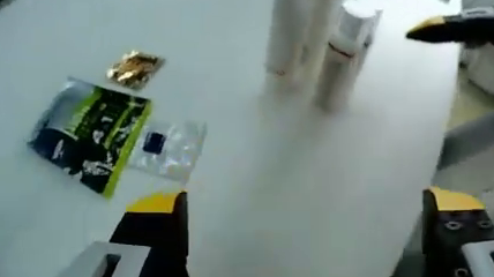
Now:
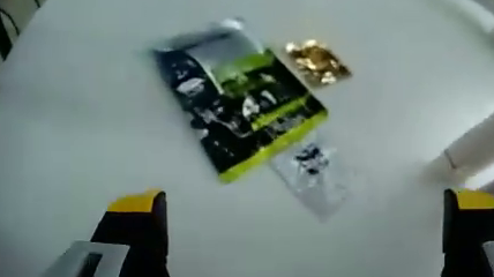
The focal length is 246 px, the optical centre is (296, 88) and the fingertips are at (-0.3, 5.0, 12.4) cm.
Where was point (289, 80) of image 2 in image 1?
[116, 97]
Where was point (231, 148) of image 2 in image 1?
[101, 172]
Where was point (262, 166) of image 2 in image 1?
[126, 171]
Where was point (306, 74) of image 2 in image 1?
[128, 84]
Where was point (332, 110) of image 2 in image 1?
[156, 98]
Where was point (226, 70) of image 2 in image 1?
[74, 120]
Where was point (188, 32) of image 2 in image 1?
[43, 112]
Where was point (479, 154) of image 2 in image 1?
[294, 48]
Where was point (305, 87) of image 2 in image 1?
[129, 94]
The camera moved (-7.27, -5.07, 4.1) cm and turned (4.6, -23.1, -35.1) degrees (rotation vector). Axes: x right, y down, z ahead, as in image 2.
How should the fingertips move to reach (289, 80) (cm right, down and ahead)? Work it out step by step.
Same point in image 1: (116, 97)
Lens distortion: too large to triangulate
Depth by eye ≈ 24.4 cm
Right of the camera = (x - centre x) · depth / focal length = (289 - 296) · 24.4 / 246 = -0.7 cm
Down from the camera = (y - centre y) · depth / focal length = (80 - 88) · 24.4 / 246 = -0.8 cm
Offset = (right, down, depth) - fingertips = (-0.7, -0.8, 24.4) - (-0.3, 5.0, 12.4) = (-0.4, -5.8, 12.0) cm
Between the fingers? no
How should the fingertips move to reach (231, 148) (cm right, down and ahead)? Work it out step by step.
Same point in image 1: (101, 172)
Lens distortion: too large to triangulate
Depth by eye ≈ 18.1 cm
Right of the camera ≈ -5.0 cm
Down from the camera ≈ 4.6 cm
Offset = (right, down, depth) - fingertips = (-5.0, 4.6, 18.1) - (-0.3, 5.0, 12.4) = (-4.7, -0.4, 5.7) cm
Between the fingers? no
